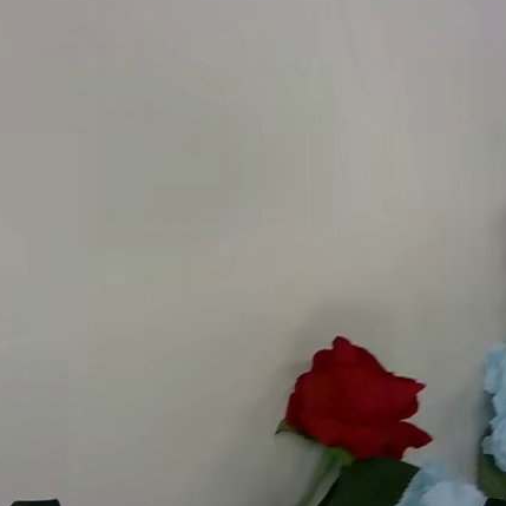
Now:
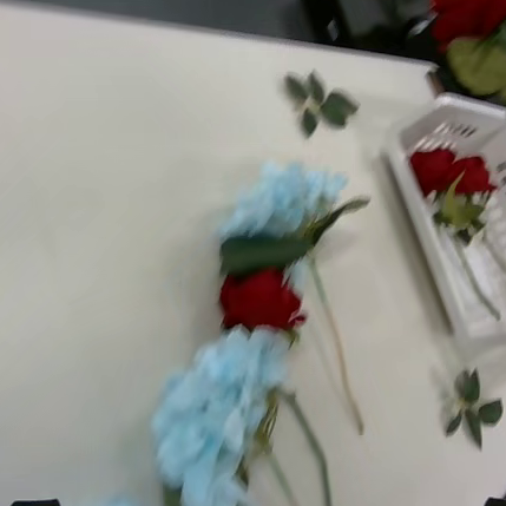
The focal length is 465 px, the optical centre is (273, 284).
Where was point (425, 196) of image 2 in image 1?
out of view
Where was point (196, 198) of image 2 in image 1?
out of view
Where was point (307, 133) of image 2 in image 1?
out of view
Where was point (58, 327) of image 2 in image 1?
[396, 286]
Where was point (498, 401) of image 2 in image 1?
out of view
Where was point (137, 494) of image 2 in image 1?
[455, 469]
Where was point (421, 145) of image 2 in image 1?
out of view
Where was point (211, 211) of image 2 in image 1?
out of view
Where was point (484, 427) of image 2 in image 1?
out of view
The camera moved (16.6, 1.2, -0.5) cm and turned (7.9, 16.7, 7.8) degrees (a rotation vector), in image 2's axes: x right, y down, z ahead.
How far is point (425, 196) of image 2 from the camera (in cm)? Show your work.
In image 1: out of view, so can't triangulate
Depth ≈ 71.9 cm
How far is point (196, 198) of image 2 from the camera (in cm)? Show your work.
In image 1: out of view, so can't triangulate
Depth ≈ 49.6 cm
